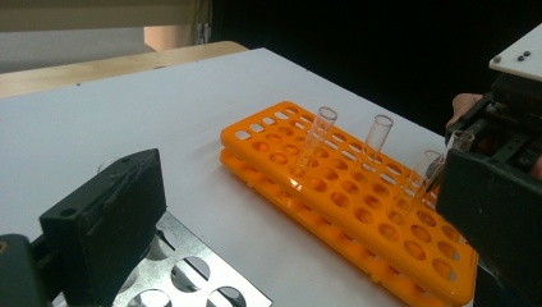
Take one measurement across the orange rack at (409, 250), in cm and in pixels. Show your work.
Physical span ≈ 24.3 cm
Edges: (248, 116), (474, 287)
Span in pixels = √((474 − 248)² + (287 − 116)²) = 283 px
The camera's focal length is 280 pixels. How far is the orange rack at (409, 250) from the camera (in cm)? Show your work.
Distance = focal length × physical span ÷ span in pixels = 280 × 24.3 ÷ 283 = 24.0 cm
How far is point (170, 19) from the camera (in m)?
1.67
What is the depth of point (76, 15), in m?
1.31
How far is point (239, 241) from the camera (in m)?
0.24
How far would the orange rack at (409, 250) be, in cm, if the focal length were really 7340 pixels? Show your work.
Distance = focal length × physical span ÷ span in pixels = 7340 × 24.3 ÷ 283 = 630.3 cm
